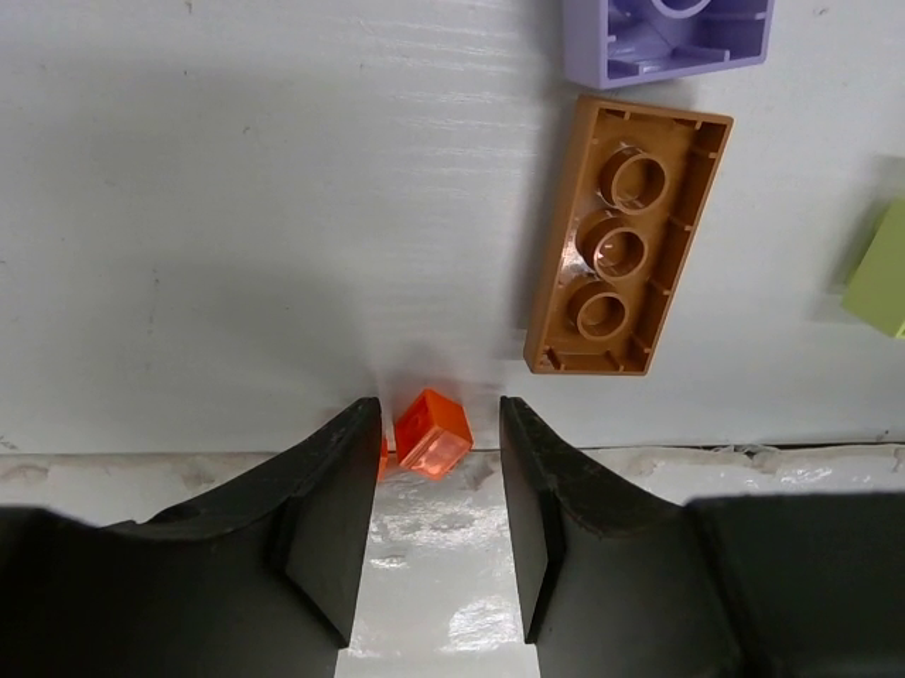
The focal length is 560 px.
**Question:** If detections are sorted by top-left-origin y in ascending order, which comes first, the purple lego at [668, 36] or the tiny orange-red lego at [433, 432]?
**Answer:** The purple lego.

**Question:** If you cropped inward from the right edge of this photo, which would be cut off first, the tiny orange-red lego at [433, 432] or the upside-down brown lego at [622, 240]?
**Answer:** The upside-down brown lego.

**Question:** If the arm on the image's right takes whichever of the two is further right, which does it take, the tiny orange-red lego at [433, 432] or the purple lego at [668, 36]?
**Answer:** The purple lego.

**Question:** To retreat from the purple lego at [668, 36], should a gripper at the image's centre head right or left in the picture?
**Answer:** Left.

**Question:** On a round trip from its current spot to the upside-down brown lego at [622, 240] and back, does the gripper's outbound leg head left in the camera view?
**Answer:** No.

